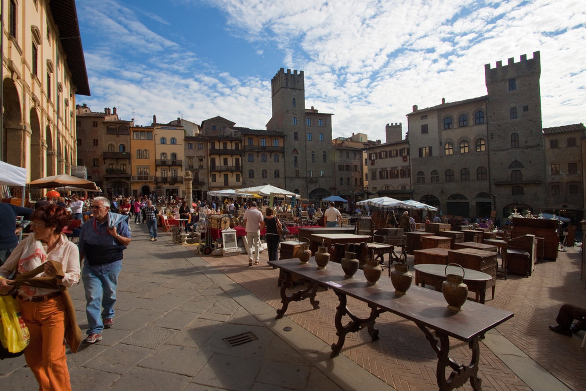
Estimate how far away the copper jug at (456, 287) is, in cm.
257.8
